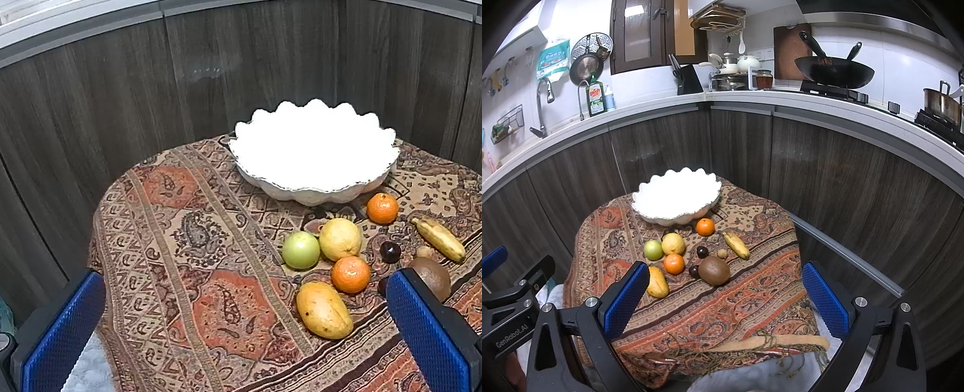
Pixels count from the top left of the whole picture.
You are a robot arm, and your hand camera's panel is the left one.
> What's the z-distance of the mango at 324,310 from the camera? Reply in plain English.
The camera is 341 mm from the mango at 324,310.
> Has the lemon at 339,238 got more than 800 mm of space between it and the camera? Answer yes or no.
no
> Depth reading at the green apple at 300,250? Reply in plain English.
Roughly 413 mm from the viewpoint.
> Could you work out the distance between the banana at 440,238 and the lemon at 339,238? Reply in plain English.
Around 149 mm, point to point.
> If I'm looking through this camera, how far away is the empty white scalloped bowl at 313,151? Reply in plain English.
Approximately 625 mm.
> Tell me the distance from the viewpoint to pixel 164,66. Reply in plain English.
The camera is 647 mm from pixel 164,66.
> what is distance of the banana at 440,238 to the camera
Reply in plain English.
Somewhere near 407 mm.
> Does the camera see pixel 448,294 at a greater distance than the patterned cloth at 195,268? Answer yes or no.
no
